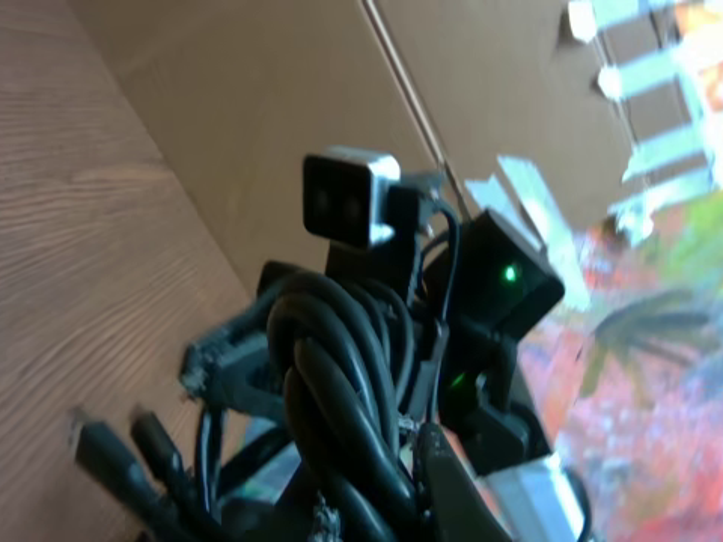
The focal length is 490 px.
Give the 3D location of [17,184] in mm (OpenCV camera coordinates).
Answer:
(-383, -97, 566)

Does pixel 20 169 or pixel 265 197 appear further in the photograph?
pixel 265 197

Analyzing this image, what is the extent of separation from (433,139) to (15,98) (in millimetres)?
584

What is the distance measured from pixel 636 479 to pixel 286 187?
3.127 ft

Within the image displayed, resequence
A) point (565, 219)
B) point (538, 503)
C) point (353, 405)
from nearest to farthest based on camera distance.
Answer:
point (353, 405) < point (538, 503) < point (565, 219)

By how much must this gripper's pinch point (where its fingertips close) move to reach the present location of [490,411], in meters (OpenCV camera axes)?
(0.074, 0.052, 0.198)

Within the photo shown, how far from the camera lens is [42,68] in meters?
0.69

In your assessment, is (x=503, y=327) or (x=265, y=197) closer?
(x=503, y=327)

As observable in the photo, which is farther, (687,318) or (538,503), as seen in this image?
(687,318)

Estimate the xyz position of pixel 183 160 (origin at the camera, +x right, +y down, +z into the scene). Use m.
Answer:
(-0.314, -0.196, 0.886)

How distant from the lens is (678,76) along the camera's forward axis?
0.75 meters

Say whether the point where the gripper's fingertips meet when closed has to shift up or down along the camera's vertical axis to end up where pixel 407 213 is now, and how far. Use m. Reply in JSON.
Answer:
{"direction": "up", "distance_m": 0.060}

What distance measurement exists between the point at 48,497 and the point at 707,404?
1095 millimetres

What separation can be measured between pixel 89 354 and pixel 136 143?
0.41m

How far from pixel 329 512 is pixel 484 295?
22.9 cm

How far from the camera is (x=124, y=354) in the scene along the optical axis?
59.9 centimetres

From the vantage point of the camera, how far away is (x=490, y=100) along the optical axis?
798mm

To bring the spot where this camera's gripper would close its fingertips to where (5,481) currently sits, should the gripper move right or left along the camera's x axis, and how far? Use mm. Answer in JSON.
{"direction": "left", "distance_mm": 299}

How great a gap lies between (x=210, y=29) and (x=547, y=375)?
0.88 metres

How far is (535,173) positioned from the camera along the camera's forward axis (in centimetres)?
82.8

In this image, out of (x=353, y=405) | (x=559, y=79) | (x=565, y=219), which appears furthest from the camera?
(x=565, y=219)

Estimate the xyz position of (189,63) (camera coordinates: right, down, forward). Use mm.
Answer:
(-286, -346, 833)

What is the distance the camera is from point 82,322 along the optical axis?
0.56 meters

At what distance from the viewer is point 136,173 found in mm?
784

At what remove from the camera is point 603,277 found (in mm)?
879

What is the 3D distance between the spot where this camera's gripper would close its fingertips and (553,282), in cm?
21.5

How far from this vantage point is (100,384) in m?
0.55
